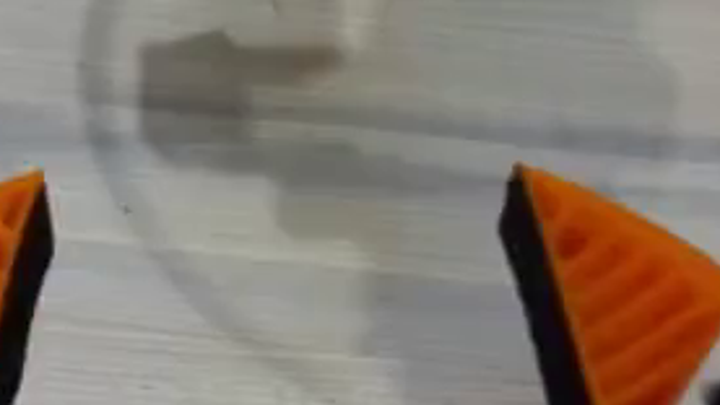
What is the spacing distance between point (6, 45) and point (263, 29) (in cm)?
9.5

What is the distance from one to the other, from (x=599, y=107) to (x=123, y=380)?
0.22m

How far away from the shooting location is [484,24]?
0.35m

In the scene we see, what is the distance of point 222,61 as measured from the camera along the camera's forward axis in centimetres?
34.4

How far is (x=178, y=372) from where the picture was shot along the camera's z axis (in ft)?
1.27

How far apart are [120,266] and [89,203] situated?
0.093 ft

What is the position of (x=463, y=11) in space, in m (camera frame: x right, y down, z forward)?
(0.037, -0.069, 0.345)

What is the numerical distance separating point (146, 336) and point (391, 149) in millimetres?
124

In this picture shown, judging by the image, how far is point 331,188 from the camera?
365mm

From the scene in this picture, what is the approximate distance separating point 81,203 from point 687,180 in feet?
0.76

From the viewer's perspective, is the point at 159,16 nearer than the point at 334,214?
Yes

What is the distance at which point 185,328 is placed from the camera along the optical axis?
38.1 cm

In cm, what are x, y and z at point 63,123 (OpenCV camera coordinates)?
(-11.2, -3.0, 34.8)

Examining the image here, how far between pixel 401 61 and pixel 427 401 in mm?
143

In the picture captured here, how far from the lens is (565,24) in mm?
349

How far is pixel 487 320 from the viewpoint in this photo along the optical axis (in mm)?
389

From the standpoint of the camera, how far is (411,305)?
38.4cm

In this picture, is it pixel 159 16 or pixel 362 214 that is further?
pixel 362 214

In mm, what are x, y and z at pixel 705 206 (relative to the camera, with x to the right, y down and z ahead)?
(130, 1, 378)

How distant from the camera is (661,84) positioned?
36.0cm
